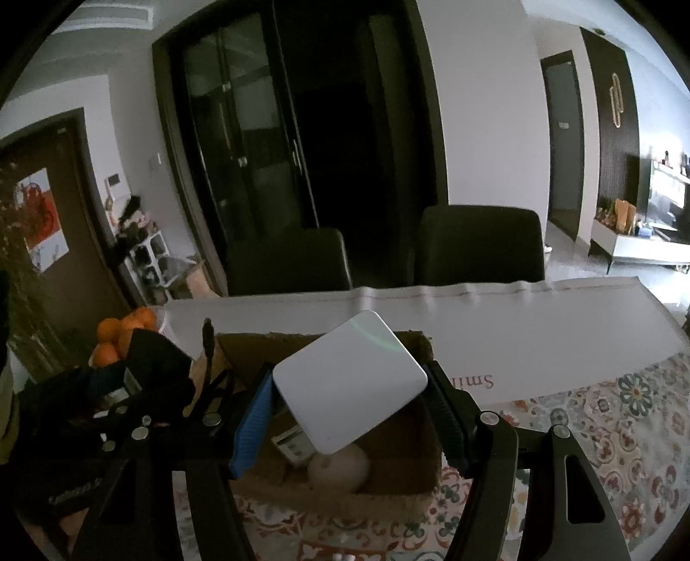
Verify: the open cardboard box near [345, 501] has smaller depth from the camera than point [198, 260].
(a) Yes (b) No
a
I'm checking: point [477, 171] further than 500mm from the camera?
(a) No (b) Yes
b
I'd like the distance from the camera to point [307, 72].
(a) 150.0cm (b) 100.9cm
b
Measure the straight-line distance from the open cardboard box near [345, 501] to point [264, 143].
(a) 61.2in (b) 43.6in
a
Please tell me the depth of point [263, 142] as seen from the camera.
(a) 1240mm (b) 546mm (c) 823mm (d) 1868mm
a
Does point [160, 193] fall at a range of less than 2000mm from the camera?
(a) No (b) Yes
b
